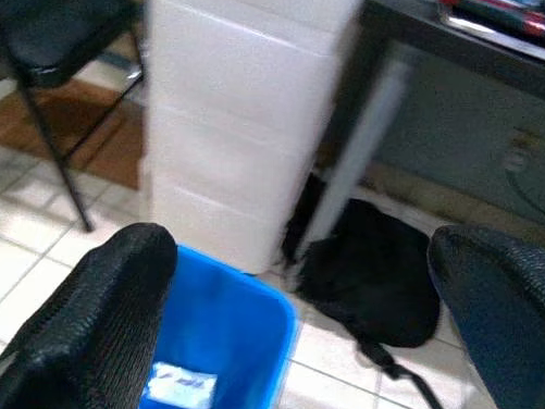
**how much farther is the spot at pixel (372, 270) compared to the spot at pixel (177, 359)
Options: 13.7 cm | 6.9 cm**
13.7 cm

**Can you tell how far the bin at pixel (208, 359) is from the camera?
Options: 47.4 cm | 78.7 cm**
78.7 cm

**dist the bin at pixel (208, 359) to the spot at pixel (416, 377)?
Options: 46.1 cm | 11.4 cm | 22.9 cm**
46.1 cm

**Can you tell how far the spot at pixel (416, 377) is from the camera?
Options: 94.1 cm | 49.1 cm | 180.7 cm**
94.1 cm

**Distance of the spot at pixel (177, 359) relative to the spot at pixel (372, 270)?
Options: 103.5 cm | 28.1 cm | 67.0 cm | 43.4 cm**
43.4 cm

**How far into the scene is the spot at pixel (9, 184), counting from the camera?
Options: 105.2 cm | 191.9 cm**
105.2 cm

